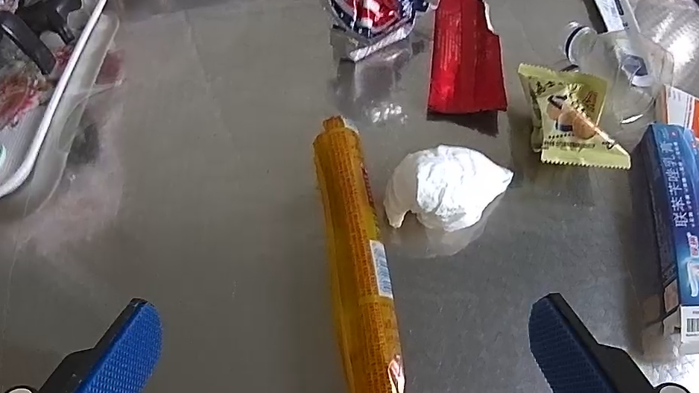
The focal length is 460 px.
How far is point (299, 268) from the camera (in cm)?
25.3
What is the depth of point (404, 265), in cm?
25.1
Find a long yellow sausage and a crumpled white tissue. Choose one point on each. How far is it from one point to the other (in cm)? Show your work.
Long yellow sausage: at (360, 270), depth ≈ 22.4 cm
Crumpled white tissue: at (444, 189), depth ≈ 23.2 cm
Difference in the image plane ≈ 5.9 cm
Depth difference = 23.2 - 22.4 = 0.8 cm
Distance = sqrt(difference in the image plane^2 + depth difference^2) = sqrt(5.9^2 + 0.8^2) = 6.0 cm
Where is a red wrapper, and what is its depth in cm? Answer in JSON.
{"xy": [463, 62], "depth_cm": 32.1}
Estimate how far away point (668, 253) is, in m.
0.23
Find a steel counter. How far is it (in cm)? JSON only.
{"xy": [214, 145], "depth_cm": 30.4}
